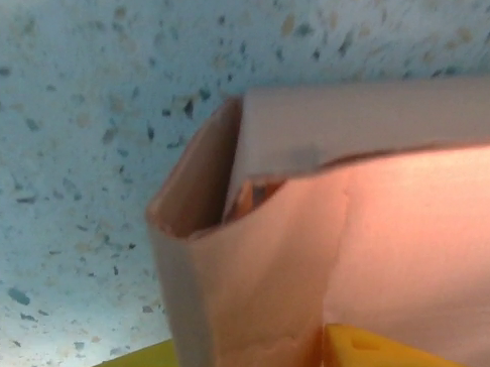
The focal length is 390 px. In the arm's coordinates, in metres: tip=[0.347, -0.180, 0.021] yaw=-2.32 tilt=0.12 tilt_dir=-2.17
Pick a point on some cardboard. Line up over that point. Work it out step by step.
Cardboard: pixel (419, 213)
Where the gripper would land: (280, 342)
Offset right in the picture ≈ 0.032 m
Offset up in the picture ≈ 0.030 m
Picture right, in the arm's axes = (cos(yaw), sin(yaw)) = (cos(-2.32), sin(-2.32)) = (-0.681, -0.732)
Picture up, in the arm's axes = (-sin(yaw), cos(yaw)) = (0.732, -0.681)
Move = offset right × picture right + offset up × picture up = 0.032 × (-0.681, -0.732) + 0.030 × (0.732, -0.681) = (0.000, -0.044) m
Goal = tip + move = (0.347, -0.180) + (0.000, -0.044) = (0.347, -0.224) m
Length of the move = √(0.000² + (-0.044)²) = 0.044 m
Lined up before moving (within 0.02 m)? 0.044 ≥ 0.02, so no
